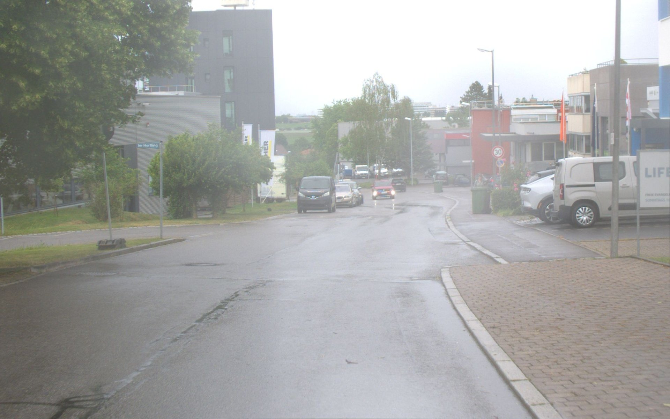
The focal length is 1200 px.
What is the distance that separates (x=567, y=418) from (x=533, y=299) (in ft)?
24.4

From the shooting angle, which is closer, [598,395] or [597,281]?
[598,395]

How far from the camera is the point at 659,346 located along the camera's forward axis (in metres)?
10.5

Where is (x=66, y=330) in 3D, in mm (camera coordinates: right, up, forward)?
(-2761, -1290, 12407)

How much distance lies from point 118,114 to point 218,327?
33.4 ft

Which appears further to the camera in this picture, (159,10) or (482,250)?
(482,250)

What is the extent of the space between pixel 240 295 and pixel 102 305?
210cm

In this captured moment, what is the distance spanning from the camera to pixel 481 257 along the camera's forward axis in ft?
78.0

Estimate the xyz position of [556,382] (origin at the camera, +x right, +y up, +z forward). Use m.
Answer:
(1.69, -1.33, 9.07)

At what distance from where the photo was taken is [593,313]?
1315 centimetres

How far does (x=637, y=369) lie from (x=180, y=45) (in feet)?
48.1

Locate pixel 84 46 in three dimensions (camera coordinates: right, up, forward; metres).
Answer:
(-3.82, 2.43, 18.46)

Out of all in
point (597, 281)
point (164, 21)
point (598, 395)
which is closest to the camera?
point (598, 395)

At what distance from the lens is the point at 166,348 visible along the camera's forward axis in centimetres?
1111

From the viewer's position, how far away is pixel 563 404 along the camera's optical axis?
813 cm

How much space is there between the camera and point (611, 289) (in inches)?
619

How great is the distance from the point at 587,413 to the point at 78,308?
27.2 feet

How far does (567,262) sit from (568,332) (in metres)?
10.2

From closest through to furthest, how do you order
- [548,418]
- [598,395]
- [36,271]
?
[548,418]
[598,395]
[36,271]

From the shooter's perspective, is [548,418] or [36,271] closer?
[548,418]

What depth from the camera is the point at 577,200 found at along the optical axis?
3041 centimetres

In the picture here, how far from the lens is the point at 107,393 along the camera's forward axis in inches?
345

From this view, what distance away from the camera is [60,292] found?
53.5 ft
